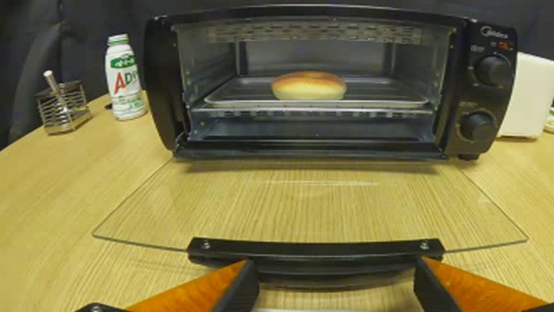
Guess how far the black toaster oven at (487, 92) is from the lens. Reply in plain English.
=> Looks like 0.232 metres.
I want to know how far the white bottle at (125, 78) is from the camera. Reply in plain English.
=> Roughly 0.485 metres from the viewpoint.
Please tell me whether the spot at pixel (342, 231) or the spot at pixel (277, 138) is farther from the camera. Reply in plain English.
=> The spot at pixel (277, 138) is the more distant one.
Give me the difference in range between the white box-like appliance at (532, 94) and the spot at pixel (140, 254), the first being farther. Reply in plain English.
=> Just about 0.100 metres.
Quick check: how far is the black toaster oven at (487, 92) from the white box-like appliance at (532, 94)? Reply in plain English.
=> Best guess: 0.177 metres.
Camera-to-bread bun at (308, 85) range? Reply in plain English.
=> 0.305 metres or so.
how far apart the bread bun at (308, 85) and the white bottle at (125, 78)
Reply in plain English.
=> 0.362 metres or so.
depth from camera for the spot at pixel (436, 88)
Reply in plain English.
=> I'd estimate 0.263 metres.
